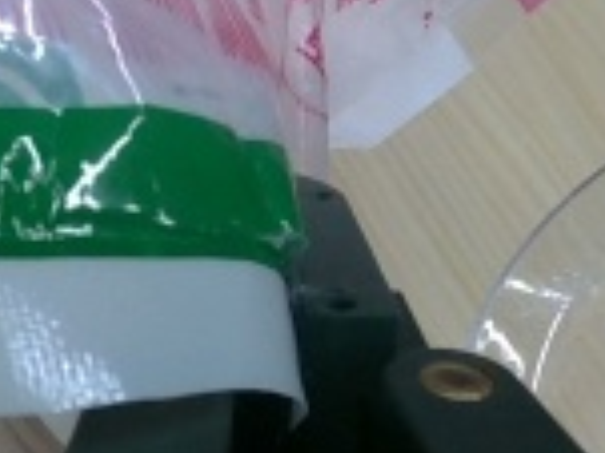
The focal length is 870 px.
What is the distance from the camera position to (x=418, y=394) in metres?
0.073

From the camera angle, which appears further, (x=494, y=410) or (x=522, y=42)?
(x=522, y=42)

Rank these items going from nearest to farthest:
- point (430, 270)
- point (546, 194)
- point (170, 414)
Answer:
point (170, 414) → point (430, 270) → point (546, 194)

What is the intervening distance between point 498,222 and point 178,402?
0.278 m

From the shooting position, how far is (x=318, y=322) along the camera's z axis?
84mm

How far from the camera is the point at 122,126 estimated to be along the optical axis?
79 mm

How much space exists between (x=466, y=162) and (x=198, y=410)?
0.939 ft

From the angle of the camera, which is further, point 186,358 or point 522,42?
point 522,42

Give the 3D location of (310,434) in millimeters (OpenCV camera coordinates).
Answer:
(0, 19, 82)

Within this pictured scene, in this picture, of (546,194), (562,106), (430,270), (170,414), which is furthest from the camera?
(562,106)

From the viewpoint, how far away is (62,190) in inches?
2.96

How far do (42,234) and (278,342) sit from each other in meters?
0.024

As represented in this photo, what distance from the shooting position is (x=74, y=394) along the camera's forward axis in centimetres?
7.1

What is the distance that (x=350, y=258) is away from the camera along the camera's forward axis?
96mm

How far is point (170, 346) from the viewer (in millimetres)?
75

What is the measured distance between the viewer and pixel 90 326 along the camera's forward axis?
73mm

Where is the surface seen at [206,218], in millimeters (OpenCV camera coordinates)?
(-9, -1, 81)

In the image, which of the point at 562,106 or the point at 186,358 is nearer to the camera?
the point at 186,358

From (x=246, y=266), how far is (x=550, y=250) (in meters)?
0.084

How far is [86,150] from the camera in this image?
7.7 centimetres

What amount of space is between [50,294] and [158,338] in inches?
0.40

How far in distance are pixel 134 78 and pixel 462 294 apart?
24.3cm

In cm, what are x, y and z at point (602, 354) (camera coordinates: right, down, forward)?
(10.5, 4.5, 32.9)
